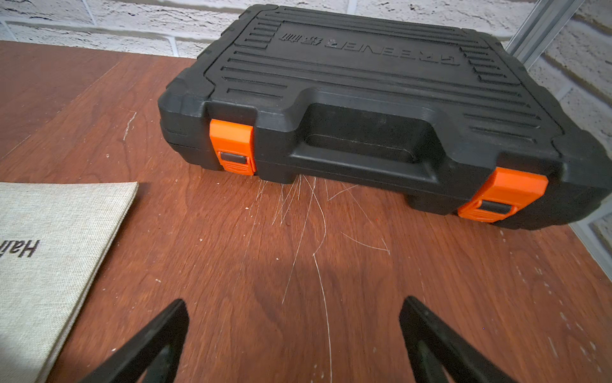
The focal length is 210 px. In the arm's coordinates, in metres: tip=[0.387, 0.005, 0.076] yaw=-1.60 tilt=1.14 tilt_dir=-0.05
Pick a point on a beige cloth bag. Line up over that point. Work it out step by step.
Beige cloth bag: at (60, 222)
Spot straight below the gripper: (294, 333)
Offset right in the picture: about -0.199 m
Offset up in the picture: about 0.070 m
Picture right, in the arm's axes = (cos(yaw), sin(yaw)) = (cos(-1.60), sin(-1.60)) = (-0.029, -1.000)
Picture up, in the arm's axes = (-sin(yaw), cos(yaw)) = (1.000, -0.029)
Move = offset right * picture right + offset up * picture up = -0.199 * (-0.029, -1.000) + 0.070 * (1.000, -0.029) = (0.076, 0.197) m
Goal = tip + move = (0.387, 0.005) + (0.076, 0.197) = (0.463, 0.202) m
Length of the move = sqrt(0.076^2 + 0.197^2) = 0.211 m
Lined up before moving (within 0.02 m)? 0.211 >= 0.02, so no
